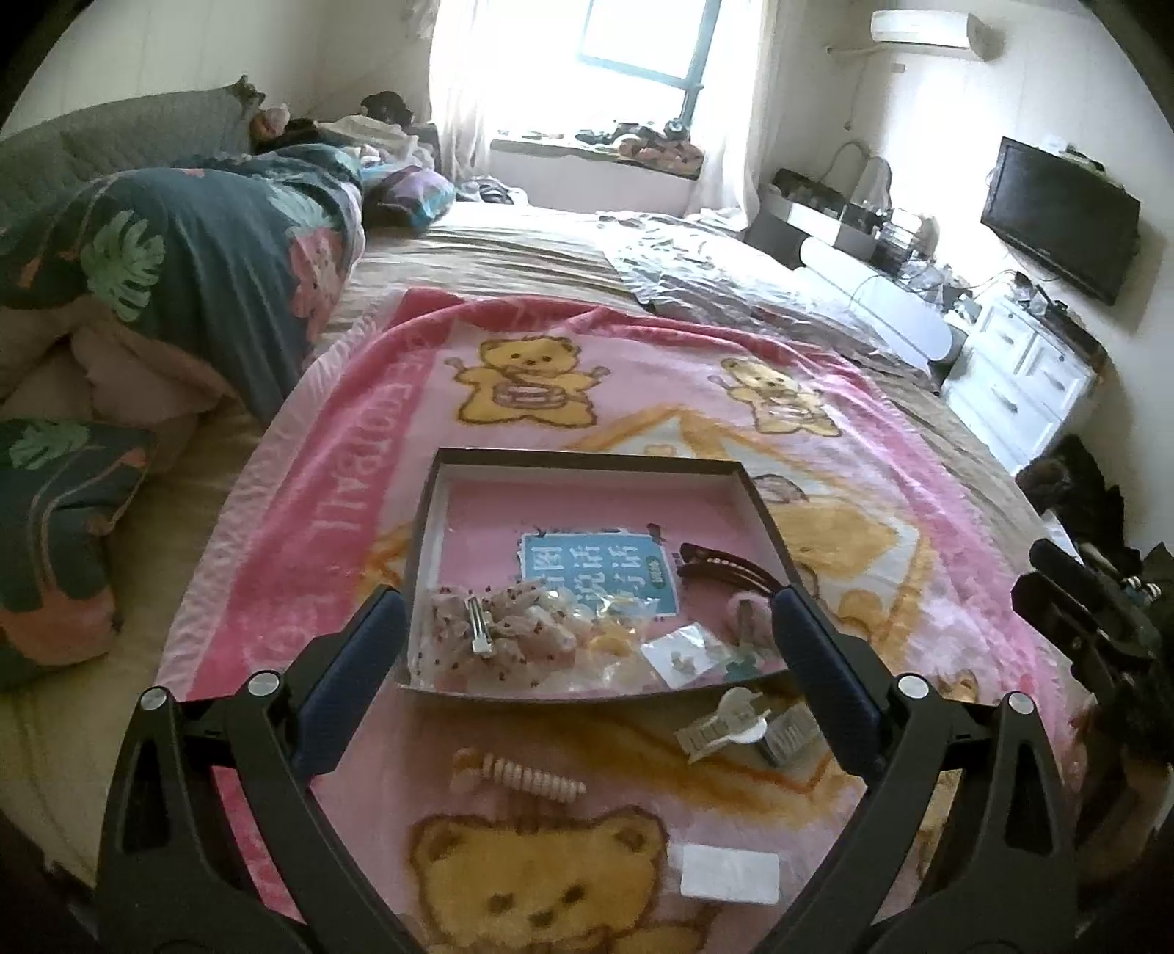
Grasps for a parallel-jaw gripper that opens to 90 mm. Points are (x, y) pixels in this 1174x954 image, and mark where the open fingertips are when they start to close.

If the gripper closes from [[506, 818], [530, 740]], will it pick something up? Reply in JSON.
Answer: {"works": true}

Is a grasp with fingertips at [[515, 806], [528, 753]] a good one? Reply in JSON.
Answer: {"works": true}

